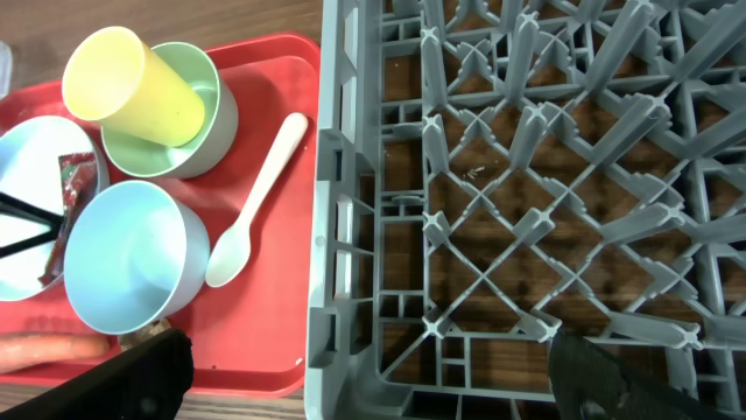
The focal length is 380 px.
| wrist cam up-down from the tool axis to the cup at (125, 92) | up 3.2 cm |
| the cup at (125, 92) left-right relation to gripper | left |
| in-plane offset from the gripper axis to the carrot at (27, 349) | left 30.0 cm, down 17.7 cm |
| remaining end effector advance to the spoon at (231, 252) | 19.4 cm |
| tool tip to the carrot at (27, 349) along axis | 17.4 cm |
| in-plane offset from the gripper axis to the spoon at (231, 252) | left 11.4 cm, down 9.0 cm |
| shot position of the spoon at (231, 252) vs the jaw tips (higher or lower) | higher |
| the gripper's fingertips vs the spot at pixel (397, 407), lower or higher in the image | higher |
